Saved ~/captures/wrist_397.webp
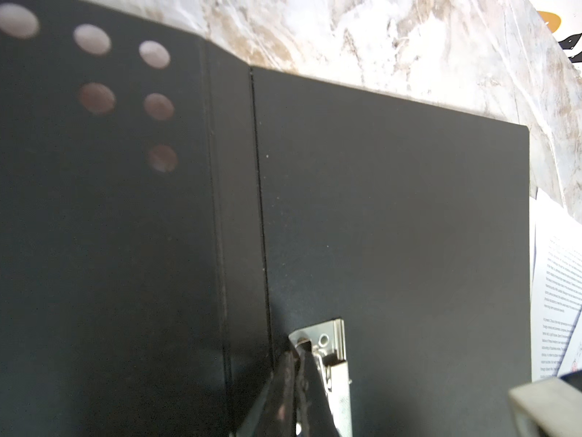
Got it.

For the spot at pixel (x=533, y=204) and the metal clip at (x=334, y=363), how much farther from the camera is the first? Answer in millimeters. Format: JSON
{"answer_mm": 127}
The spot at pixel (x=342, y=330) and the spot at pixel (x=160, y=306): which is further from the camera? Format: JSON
{"answer": "spot at pixel (x=342, y=330)"}
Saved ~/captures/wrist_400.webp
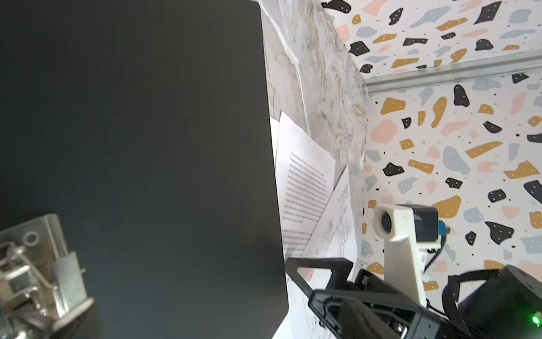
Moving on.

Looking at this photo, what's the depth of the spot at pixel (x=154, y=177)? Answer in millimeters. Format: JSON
{"answer_mm": 149}
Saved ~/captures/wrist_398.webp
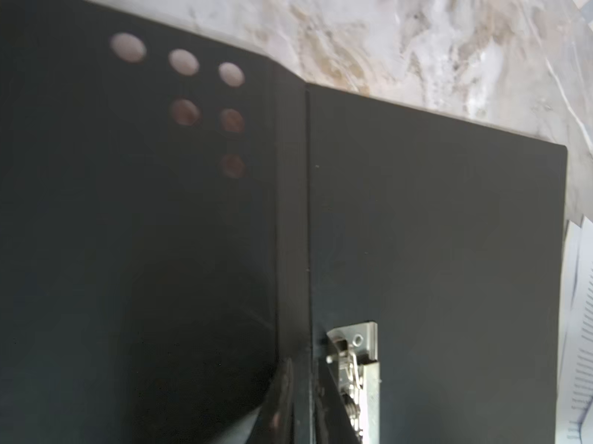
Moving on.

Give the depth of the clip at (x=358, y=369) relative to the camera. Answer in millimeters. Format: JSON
{"answer_mm": 109}
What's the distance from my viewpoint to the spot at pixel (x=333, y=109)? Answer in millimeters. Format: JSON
{"answer_mm": 113}
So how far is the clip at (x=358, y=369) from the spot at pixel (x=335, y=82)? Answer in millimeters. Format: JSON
{"answer_mm": 123}
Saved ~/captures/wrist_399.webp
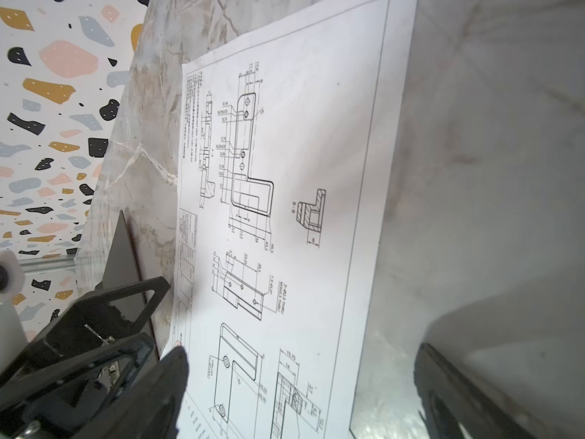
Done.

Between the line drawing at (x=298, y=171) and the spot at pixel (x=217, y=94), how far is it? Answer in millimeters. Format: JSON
{"answer_mm": 103}
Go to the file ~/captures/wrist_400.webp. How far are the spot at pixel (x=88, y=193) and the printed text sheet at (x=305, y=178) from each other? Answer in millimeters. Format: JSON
{"answer_mm": 282}
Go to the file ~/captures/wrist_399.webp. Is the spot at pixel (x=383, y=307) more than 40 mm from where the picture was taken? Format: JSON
{"answer": true}
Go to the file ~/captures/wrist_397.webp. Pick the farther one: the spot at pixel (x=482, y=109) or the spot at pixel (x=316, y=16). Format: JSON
{"answer": "spot at pixel (x=482, y=109)"}
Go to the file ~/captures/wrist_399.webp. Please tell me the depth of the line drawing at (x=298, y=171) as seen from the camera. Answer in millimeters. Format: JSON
{"answer_mm": 135}
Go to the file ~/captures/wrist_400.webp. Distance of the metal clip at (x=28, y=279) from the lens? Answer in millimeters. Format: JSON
{"answer_mm": 94}
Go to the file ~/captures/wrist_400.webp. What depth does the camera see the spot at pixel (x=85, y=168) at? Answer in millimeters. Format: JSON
{"answer_mm": 114}
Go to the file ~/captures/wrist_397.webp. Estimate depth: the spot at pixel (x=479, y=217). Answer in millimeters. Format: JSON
{"answer_mm": 168}
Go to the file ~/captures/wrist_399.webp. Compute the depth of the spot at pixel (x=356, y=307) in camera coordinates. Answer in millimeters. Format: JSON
{"answer_mm": 114}
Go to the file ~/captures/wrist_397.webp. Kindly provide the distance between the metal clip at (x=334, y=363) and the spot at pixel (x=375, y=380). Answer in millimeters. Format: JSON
{"answer_mm": 30}
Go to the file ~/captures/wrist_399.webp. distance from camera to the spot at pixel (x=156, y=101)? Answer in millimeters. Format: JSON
{"answer_mm": 279}
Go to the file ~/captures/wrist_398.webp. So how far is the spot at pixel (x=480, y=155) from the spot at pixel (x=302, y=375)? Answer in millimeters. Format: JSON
{"answer_mm": 163}
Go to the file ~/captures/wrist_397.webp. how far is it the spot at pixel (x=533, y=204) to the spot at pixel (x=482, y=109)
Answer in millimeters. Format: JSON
{"answer_mm": 115}
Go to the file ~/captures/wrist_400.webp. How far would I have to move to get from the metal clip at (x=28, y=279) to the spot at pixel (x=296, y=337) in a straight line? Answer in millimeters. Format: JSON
{"answer_mm": 321}
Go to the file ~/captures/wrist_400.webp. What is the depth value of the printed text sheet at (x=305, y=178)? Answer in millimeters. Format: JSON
{"answer_mm": 367}
